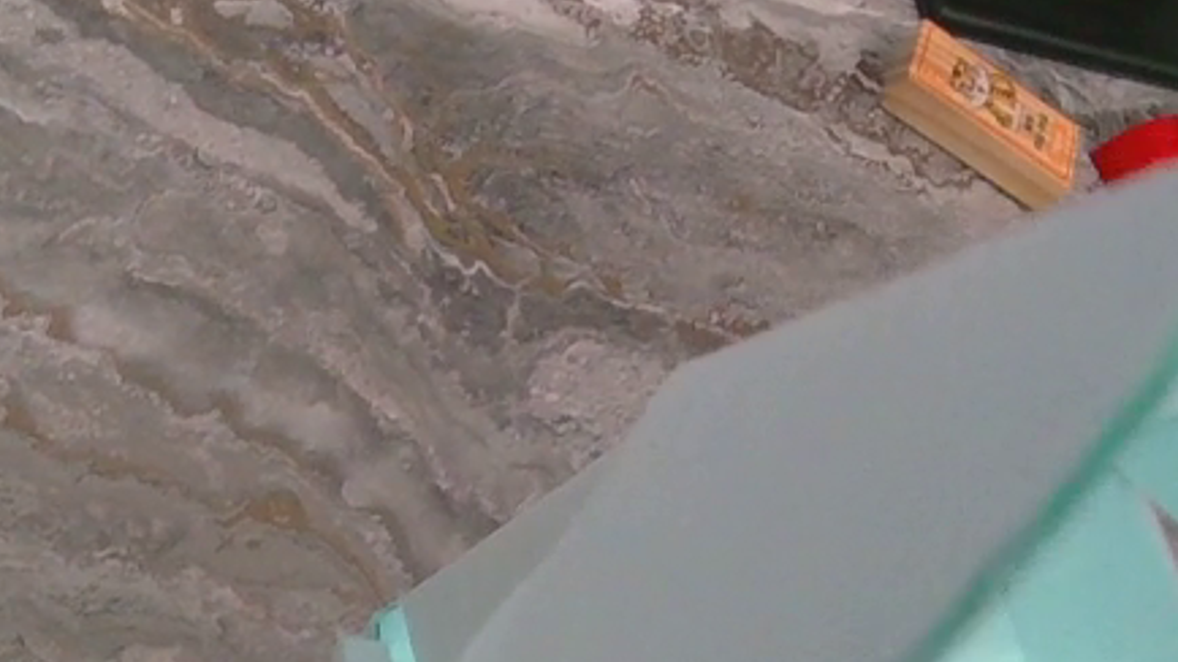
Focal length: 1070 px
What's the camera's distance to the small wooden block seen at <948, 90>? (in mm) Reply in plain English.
The small wooden block seen at <948, 90> is at a depth of 303 millimetres.
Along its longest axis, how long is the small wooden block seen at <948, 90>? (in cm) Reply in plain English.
Lengthwise, the small wooden block seen at <948, 90> comes in at around 6.0 centimetres.
